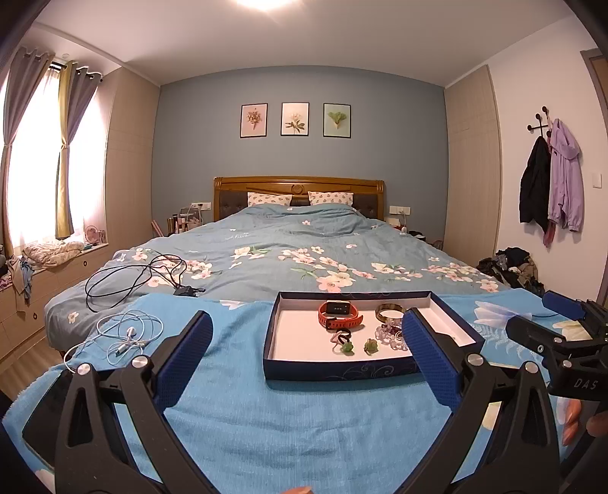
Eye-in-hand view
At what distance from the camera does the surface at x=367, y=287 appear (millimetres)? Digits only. 669
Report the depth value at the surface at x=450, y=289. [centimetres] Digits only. 68.0
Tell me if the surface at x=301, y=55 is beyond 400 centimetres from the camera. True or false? false
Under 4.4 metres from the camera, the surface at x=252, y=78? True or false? true
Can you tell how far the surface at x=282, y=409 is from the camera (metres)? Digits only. 0.193
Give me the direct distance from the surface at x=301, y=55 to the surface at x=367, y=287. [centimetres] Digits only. 247.8
